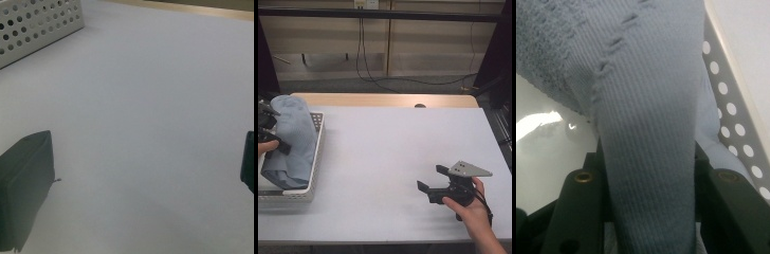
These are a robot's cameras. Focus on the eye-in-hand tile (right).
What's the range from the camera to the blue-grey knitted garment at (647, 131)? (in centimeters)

It's about 6.7 centimeters away.

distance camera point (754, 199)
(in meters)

Roughly 0.066 meters from the viewpoint.

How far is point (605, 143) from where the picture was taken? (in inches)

2.8 inches or so.

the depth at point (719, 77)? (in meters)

0.158 meters from the camera.

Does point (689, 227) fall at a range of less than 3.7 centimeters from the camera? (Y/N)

N

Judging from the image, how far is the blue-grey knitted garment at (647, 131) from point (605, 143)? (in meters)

0.014 meters or so.

